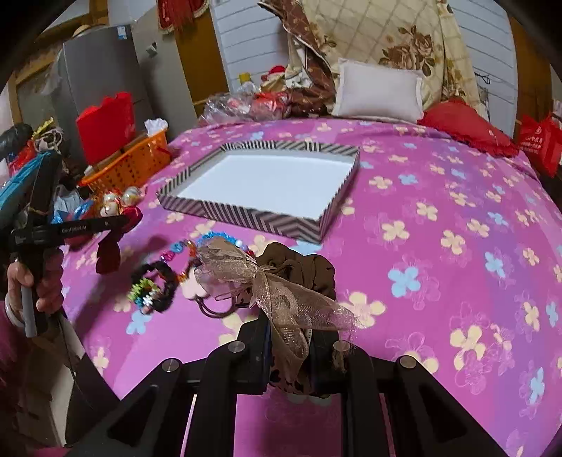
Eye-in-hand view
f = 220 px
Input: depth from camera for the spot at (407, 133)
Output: approx. 18 in
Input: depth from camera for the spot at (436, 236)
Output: approx. 9 in
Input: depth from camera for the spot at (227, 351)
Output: approx. 3 in
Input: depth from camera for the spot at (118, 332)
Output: approx. 8 in
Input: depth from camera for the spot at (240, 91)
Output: approx. 35 in
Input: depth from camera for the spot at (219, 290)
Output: approx. 5 in
